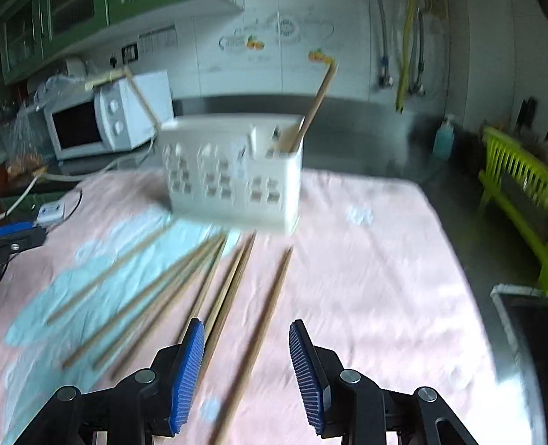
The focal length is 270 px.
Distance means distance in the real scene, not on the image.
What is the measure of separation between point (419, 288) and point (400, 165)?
488 millimetres

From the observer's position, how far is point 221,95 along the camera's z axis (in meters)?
0.98

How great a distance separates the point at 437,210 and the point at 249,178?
0.38 metres

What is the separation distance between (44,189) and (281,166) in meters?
0.88

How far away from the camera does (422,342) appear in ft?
0.71

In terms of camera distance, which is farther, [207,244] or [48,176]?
[48,176]

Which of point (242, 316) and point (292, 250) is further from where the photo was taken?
point (292, 250)

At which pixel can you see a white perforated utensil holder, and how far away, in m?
(231, 176), 0.328 m

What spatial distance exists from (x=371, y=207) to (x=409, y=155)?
0.47 m

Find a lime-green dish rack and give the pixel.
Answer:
[512,211]

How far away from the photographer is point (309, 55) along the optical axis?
862 mm

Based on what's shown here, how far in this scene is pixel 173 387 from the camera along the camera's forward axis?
0.06 meters

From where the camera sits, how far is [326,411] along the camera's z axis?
6.3 centimetres

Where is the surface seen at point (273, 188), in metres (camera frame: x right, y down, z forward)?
(0.000, -0.042, 0.327)

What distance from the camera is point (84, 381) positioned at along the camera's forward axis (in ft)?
0.55

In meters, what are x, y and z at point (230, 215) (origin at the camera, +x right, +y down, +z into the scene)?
(-0.058, -0.010, 0.360)

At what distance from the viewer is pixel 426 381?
7.12 inches

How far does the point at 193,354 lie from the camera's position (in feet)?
0.27

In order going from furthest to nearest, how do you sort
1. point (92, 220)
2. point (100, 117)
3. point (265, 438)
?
1. point (100, 117)
2. point (92, 220)
3. point (265, 438)
